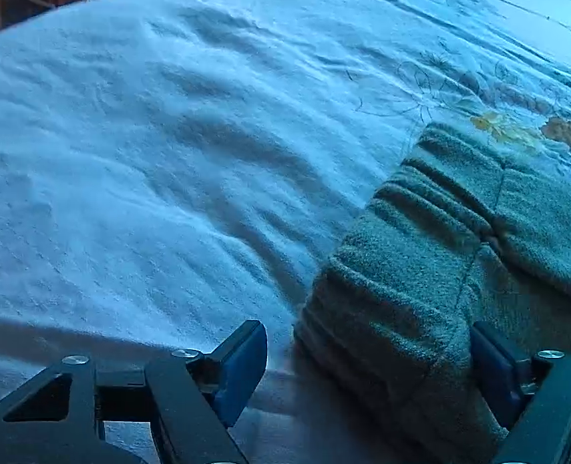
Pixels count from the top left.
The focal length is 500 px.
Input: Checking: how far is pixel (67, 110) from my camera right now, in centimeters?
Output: 26.1 centimeters
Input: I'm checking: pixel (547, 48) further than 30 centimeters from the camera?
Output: yep
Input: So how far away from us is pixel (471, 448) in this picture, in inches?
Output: 5.1 inches
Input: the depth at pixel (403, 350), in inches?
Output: 5.6 inches
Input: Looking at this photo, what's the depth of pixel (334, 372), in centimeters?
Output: 16.6 centimeters
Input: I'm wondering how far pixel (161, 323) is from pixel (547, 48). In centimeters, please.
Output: 54.6 centimeters
